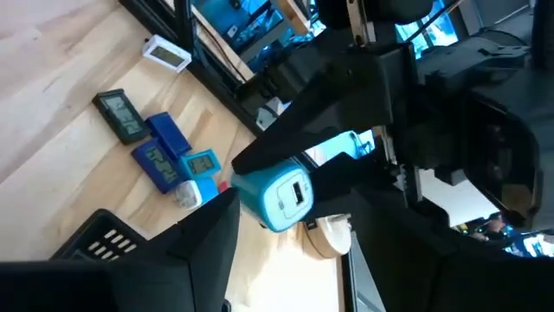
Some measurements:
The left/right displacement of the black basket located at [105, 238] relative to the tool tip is 15 centimeters left.
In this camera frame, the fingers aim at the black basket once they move down.
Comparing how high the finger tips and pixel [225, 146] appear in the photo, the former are lower.
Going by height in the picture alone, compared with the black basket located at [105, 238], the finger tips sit higher.
